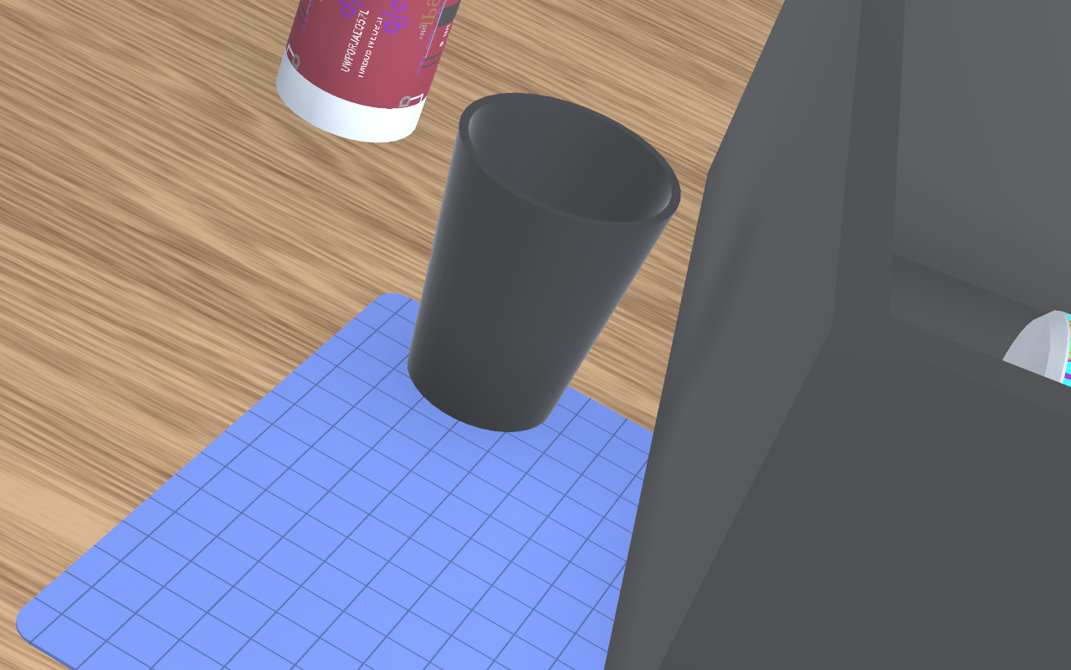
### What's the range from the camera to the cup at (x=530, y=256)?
64.0 cm.

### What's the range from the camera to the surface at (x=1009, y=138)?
83.1 cm.

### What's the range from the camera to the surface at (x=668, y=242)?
82.0 cm.

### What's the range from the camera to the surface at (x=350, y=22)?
77.7 cm.

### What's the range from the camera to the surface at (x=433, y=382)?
68.3 cm.

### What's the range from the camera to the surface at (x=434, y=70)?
80.8 cm.

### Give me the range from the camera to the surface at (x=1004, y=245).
85.5 cm.

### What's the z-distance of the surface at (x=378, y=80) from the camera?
78.9 cm.

